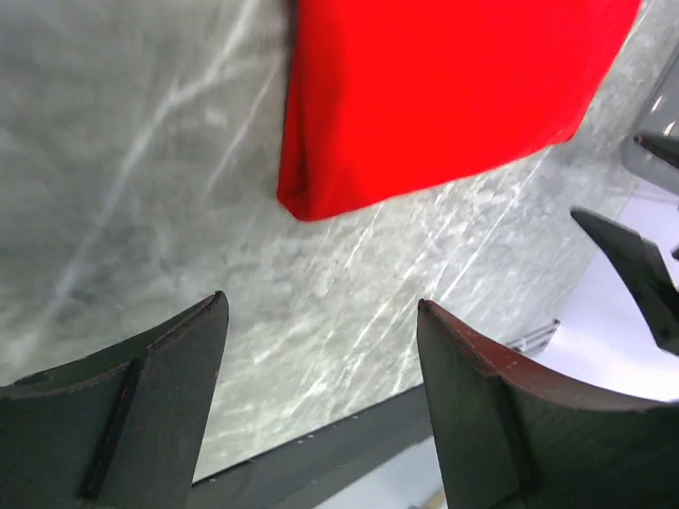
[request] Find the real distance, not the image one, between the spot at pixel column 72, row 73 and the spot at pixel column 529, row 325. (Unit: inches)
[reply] Around 26.2 in.
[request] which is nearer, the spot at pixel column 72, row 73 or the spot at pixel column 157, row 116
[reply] The spot at pixel column 72, row 73, I think.
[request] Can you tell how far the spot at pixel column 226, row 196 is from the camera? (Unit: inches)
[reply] 6.5 in, roughly.
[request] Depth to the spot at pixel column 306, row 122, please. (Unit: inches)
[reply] The camera is 6.0 in from the spot at pixel column 306, row 122.
